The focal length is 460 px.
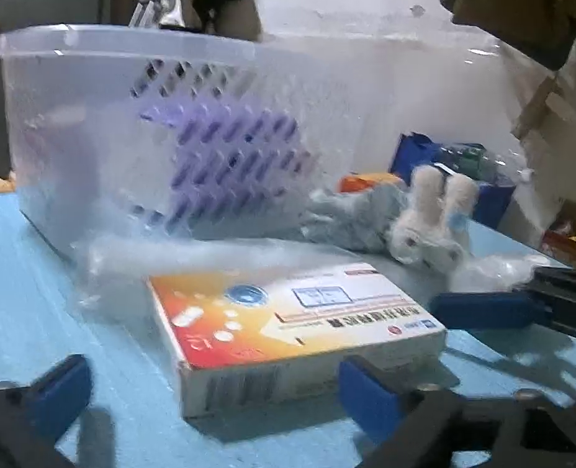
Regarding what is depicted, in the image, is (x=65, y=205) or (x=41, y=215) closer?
(x=65, y=205)

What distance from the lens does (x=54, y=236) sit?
9.88 inches

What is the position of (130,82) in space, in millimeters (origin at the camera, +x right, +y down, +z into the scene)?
(-75, -76, 210)

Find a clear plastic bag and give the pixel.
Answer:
(151, 265)

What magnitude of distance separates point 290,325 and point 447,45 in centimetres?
93.6

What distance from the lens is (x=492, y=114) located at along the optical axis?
0.870 metres

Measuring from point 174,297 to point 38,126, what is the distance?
133mm

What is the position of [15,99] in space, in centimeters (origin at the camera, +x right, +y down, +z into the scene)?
(-16.4, -8.6, 24.1)

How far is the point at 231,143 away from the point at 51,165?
107 mm

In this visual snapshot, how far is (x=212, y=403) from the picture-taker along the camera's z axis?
0.514 feet

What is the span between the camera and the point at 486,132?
2.906 feet

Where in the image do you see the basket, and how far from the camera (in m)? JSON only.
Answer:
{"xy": [177, 131], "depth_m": 0.245}

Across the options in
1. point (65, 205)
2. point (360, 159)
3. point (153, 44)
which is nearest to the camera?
point (153, 44)

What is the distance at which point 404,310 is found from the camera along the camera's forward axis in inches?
8.27

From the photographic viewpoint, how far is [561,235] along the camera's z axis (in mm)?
741

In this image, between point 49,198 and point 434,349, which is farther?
point 49,198

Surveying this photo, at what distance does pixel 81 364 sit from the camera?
0.126 m

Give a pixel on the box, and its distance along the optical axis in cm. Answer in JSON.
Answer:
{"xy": [291, 325], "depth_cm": 18.3}

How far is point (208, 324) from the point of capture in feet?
0.561

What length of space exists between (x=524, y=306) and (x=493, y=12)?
61.7 cm
